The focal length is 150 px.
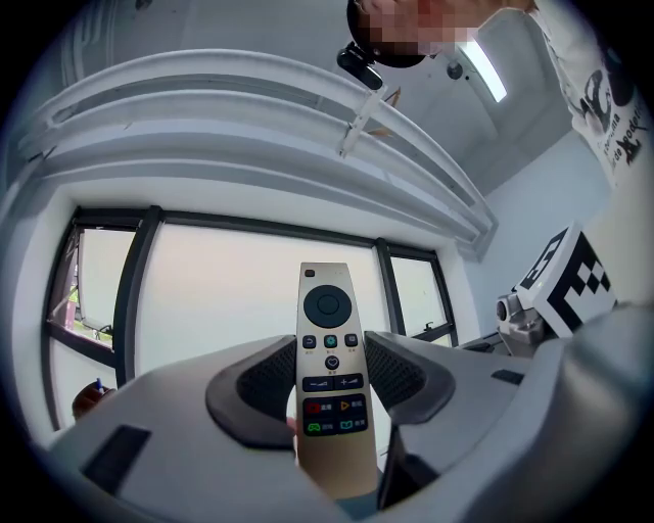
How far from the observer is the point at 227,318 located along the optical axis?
682 millimetres

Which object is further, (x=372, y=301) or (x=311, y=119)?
(x=372, y=301)

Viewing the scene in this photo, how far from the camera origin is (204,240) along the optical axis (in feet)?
2.533

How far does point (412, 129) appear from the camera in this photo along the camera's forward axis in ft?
2.008

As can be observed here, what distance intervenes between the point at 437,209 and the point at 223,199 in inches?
69.39

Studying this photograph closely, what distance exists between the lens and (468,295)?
124.0cm

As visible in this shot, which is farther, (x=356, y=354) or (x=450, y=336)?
(x=450, y=336)

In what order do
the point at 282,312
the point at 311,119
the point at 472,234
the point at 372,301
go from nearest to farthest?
1. the point at 311,119
2. the point at 282,312
3. the point at 372,301
4. the point at 472,234

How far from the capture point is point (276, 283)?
0.868m

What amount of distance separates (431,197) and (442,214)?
1.029 feet

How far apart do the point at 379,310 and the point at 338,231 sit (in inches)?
26.29

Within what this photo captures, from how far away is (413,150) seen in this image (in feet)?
5.547

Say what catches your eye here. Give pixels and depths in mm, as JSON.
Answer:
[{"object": "remote", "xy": [330, 347], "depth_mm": 88}]

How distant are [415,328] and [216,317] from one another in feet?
4.714

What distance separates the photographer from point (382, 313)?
109.6 cm

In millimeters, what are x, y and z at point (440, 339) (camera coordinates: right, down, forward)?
(1122, 798, 1253)

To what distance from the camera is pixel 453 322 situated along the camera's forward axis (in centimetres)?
134.0

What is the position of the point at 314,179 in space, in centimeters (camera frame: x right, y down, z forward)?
(-9.1, -49.3, 86.7)
